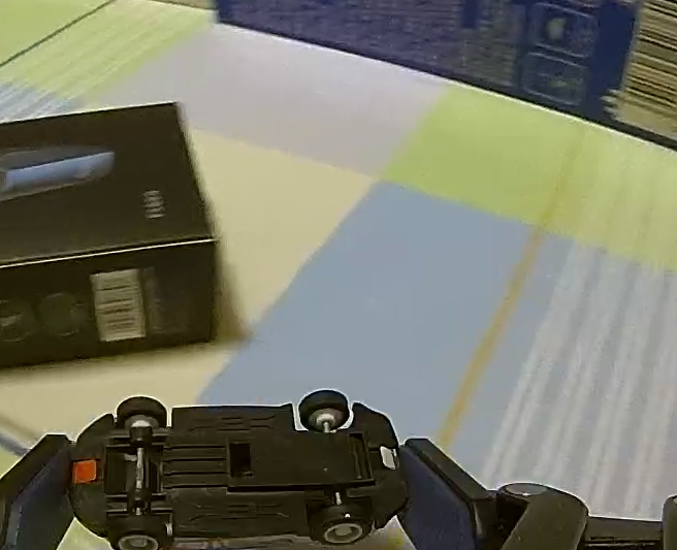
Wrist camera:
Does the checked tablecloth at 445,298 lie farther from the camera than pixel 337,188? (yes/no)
no

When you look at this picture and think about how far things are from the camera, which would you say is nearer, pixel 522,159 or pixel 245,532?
pixel 245,532

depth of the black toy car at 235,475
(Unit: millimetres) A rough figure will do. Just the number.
134

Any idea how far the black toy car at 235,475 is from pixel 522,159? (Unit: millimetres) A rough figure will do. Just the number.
243

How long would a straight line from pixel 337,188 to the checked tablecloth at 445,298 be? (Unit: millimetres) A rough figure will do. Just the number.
72

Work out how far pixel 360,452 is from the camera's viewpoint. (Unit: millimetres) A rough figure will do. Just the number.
140

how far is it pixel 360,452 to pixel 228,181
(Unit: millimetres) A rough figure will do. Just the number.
189

